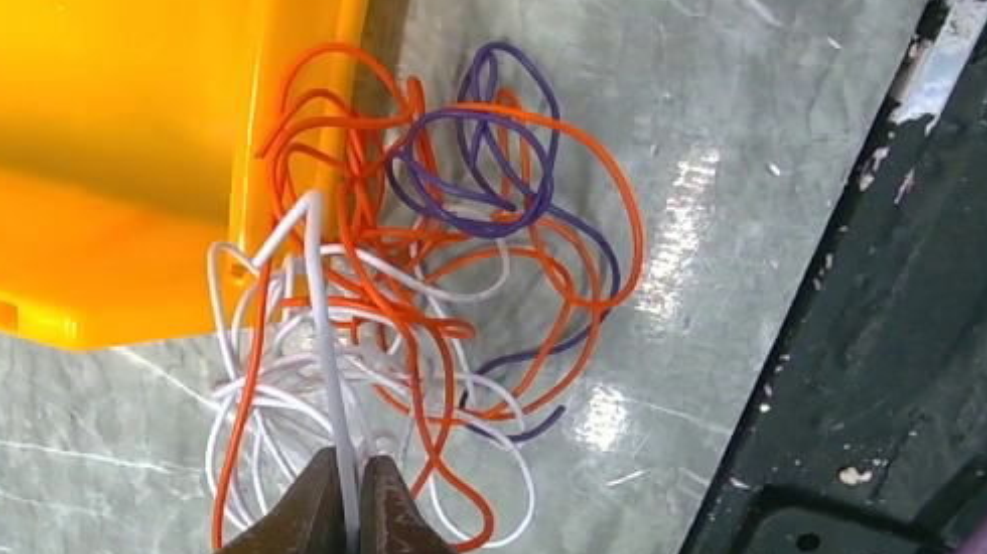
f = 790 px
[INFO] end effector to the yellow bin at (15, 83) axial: 126 mm
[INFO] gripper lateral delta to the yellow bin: left: 104 mm
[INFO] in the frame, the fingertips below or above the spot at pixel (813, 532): above
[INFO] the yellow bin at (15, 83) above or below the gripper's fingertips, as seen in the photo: above
